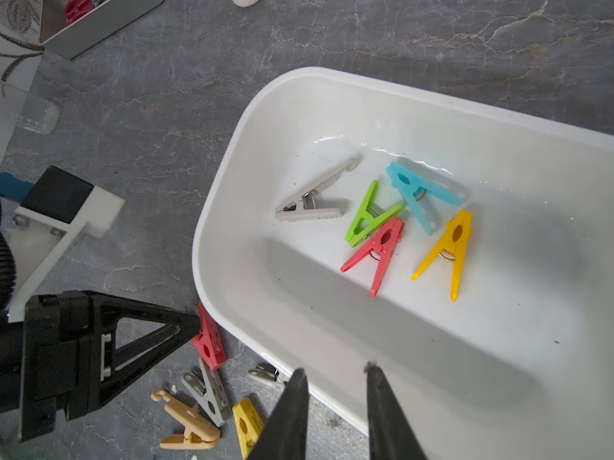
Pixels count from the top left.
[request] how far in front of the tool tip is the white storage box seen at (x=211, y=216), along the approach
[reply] 107 millimeters
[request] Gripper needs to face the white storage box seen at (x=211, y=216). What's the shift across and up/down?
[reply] left by 83 millimeters; up by 15 millimeters
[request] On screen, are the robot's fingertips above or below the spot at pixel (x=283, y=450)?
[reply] above
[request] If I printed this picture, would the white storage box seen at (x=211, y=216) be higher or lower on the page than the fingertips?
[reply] higher
